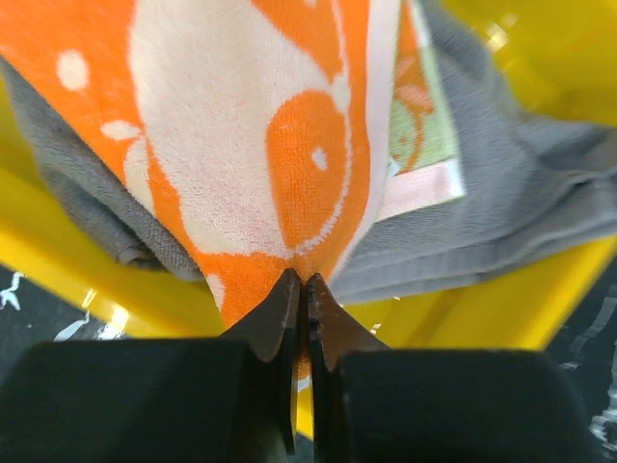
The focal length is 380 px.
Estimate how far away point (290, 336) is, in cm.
8.3
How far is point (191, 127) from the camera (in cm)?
15.8
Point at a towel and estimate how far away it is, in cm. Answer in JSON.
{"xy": [210, 137], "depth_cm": 15.8}
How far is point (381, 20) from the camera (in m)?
0.163
